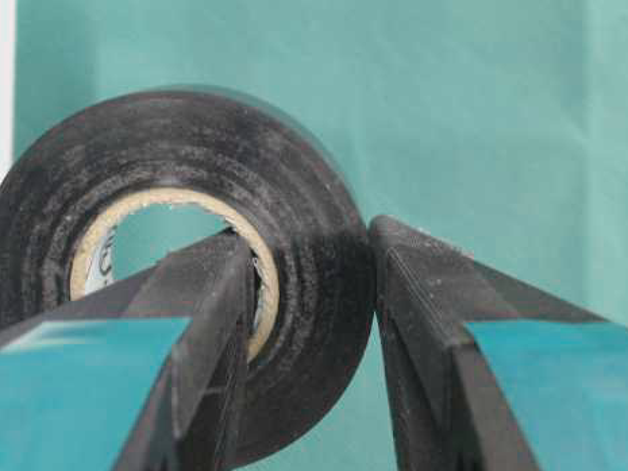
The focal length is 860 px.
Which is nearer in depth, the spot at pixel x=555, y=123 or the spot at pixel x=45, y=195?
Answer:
the spot at pixel x=45, y=195
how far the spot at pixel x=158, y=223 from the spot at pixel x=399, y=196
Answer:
2.6 in
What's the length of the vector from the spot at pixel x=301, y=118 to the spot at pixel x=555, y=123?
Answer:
2.8 in
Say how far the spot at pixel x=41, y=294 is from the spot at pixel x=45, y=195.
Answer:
0.7 in
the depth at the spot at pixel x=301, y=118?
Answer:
9.4 in
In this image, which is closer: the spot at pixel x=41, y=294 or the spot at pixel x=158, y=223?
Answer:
the spot at pixel x=41, y=294
